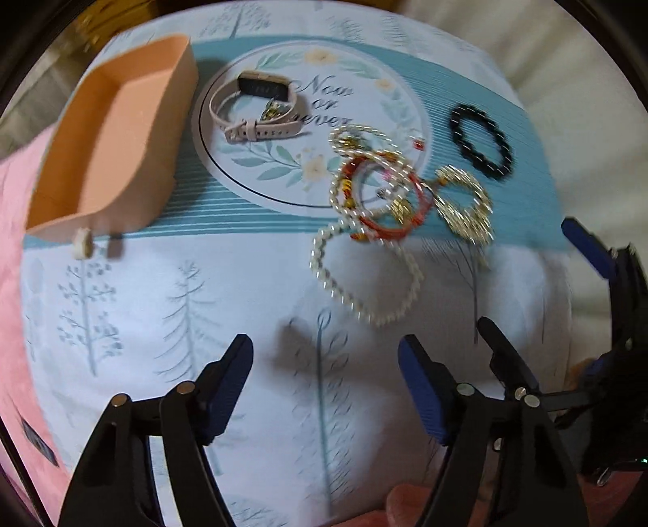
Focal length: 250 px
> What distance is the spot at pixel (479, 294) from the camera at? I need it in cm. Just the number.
17.7
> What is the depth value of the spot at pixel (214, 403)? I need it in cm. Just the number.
7.0
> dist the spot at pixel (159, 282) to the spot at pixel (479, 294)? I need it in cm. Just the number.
24.1
